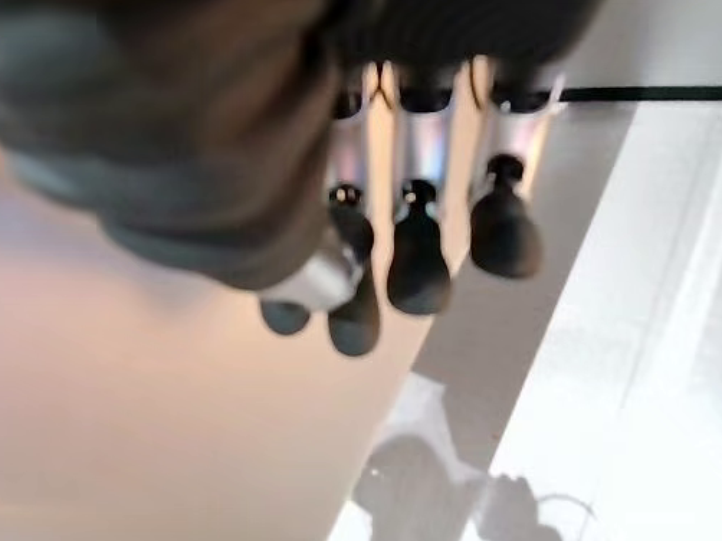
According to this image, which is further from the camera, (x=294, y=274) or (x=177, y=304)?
(x=177, y=304)

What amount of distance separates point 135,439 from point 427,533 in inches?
21.78

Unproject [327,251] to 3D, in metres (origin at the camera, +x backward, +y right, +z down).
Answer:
(-0.087, -0.006, -0.004)

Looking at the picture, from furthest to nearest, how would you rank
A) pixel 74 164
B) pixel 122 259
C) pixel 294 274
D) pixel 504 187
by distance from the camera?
pixel 122 259 → pixel 504 187 → pixel 294 274 → pixel 74 164

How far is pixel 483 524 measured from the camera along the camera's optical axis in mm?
608

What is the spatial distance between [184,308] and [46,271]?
0.059 metres

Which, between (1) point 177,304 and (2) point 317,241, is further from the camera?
(1) point 177,304

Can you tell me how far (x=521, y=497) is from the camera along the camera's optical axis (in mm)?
610

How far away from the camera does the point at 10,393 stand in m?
0.161

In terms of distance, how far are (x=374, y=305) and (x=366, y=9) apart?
0.262 feet

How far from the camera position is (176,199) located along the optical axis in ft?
0.204

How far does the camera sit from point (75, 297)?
0.558 feet

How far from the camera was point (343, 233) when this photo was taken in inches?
4.77

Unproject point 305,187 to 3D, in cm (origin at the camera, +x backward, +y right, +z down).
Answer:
(-7.3, -0.9, -1.3)

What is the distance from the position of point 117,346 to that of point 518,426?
0.605 m

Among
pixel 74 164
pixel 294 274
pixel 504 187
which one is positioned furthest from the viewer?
pixel 504 187

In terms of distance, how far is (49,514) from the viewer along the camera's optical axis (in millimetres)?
182

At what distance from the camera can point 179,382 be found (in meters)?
0.215

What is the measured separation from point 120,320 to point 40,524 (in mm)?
94

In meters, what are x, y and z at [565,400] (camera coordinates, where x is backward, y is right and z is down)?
(-0.644, 0.294, 0.188)

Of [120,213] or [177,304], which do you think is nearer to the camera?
[120,213]

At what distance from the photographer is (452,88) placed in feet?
0.405

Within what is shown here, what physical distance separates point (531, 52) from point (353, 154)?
0.195 ft
